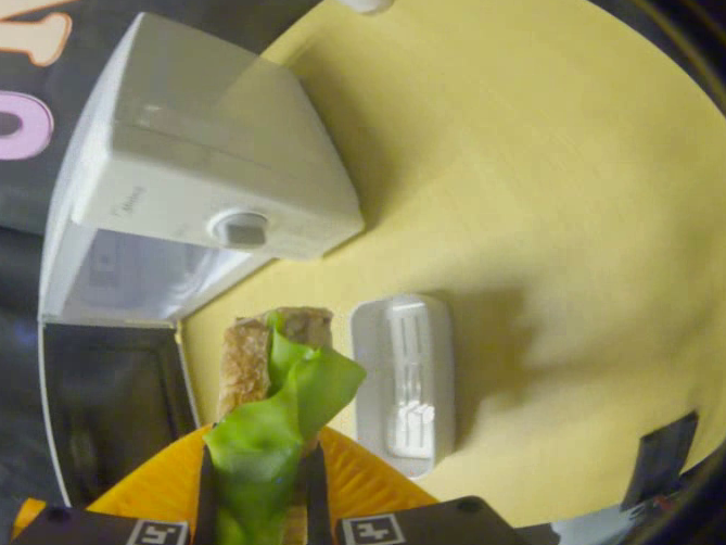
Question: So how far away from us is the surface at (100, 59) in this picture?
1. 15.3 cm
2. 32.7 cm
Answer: 2

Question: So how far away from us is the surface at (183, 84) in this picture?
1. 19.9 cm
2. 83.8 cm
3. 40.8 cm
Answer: 1

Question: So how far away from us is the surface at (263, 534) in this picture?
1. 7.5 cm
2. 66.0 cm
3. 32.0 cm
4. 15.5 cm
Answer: 1

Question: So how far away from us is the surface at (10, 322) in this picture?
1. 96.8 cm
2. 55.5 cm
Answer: 2

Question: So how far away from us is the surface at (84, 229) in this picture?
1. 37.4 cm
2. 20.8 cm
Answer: 2

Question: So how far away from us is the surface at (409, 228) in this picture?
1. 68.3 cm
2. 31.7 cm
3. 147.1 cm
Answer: 2

